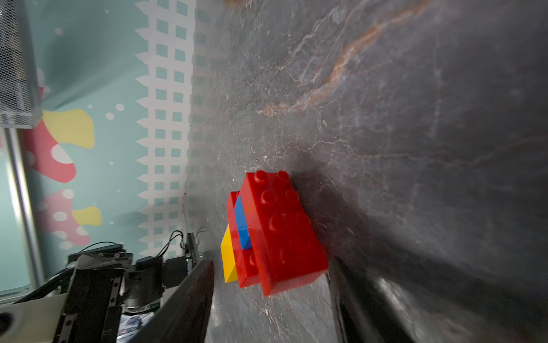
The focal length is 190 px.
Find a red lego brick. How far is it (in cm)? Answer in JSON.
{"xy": [290, 256], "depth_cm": 9.5}
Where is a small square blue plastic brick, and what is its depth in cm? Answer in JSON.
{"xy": [238, 209], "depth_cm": 12.9}
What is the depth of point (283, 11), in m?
0.15
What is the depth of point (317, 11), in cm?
11.6
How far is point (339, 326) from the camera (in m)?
0.09
